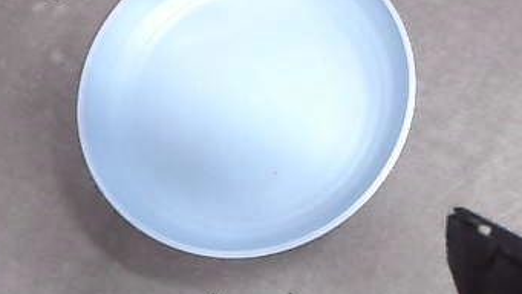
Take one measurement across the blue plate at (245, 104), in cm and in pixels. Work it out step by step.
True span ≈ 19.9 cm
Edge pixels: (78, 98), (414, 98)
Span in the image = 414 - 78 = 336 px
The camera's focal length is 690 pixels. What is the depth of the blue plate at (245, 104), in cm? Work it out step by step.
Depth = focal length × true span / span in the image = 690 × 19.9 / 336 = 40.9 cm
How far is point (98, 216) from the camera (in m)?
0.425
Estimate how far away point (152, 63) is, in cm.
44.6
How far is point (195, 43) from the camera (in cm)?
44.4
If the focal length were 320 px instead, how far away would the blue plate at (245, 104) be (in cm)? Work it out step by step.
Depth = focal length × true span / span in the image = 320 × 19.9 / 336 = 19.0 cm
